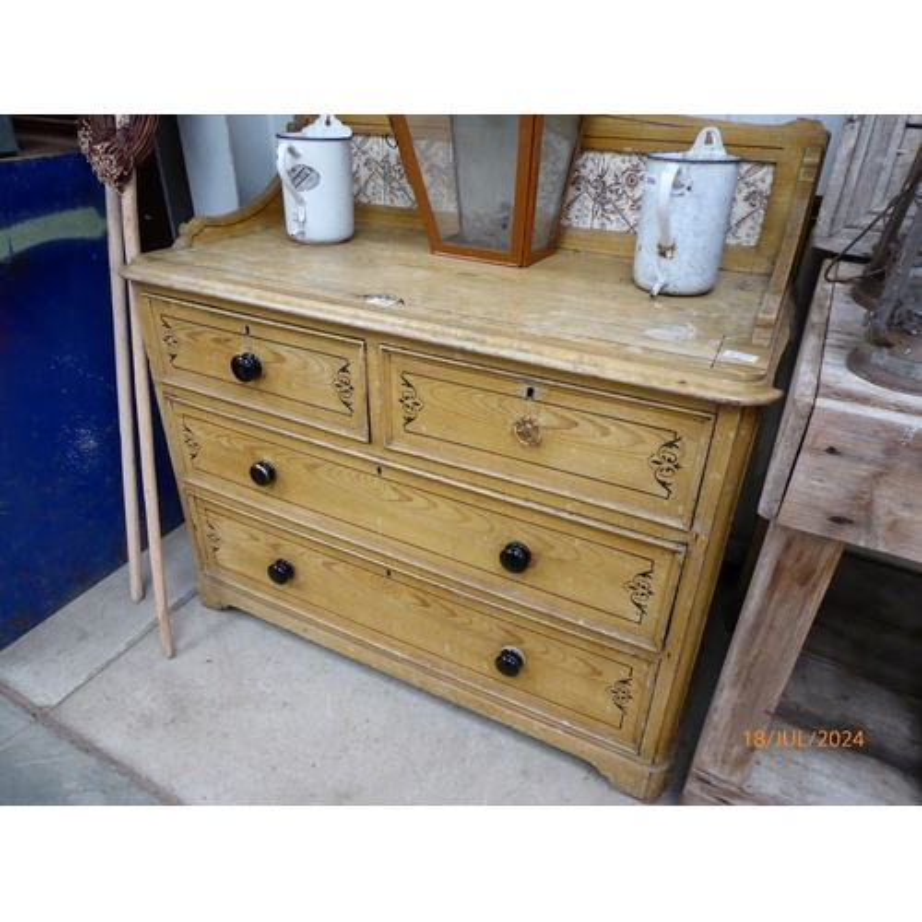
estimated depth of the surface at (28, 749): 6.2 feet
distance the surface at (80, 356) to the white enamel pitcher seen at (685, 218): 4.6 feet
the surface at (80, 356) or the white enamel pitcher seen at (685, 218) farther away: the surface at (80, 356)
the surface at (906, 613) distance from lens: 6.7 feet
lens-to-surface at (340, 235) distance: 6.3 feet
